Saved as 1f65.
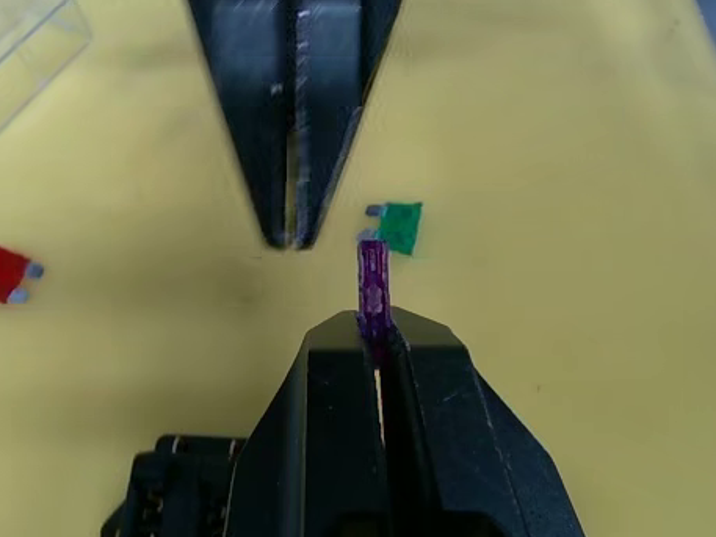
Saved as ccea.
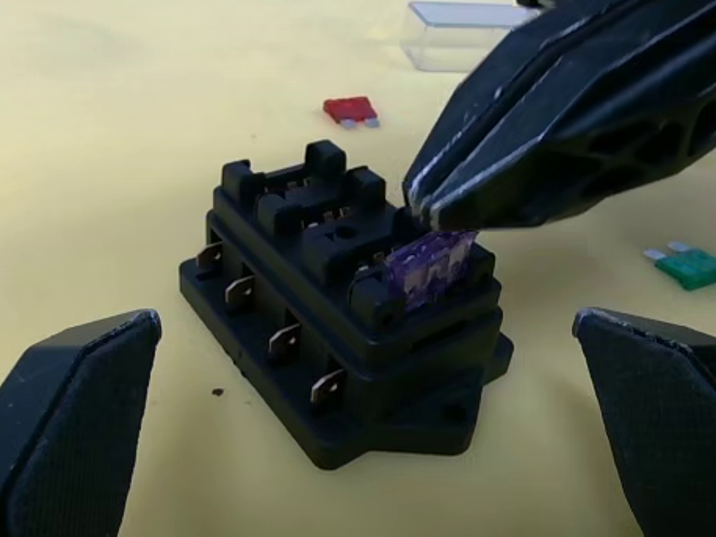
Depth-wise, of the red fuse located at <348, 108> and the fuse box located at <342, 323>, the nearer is the fuse box.
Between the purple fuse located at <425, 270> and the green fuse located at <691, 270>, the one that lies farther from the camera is the green fuse.
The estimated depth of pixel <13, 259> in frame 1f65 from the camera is 20 cm.
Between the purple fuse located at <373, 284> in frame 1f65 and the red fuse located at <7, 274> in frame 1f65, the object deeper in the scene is the red fuse.
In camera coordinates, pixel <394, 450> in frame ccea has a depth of 12 cm.
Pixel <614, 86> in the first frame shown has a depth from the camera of 23 cm.
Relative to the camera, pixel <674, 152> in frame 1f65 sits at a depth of 22 cm.
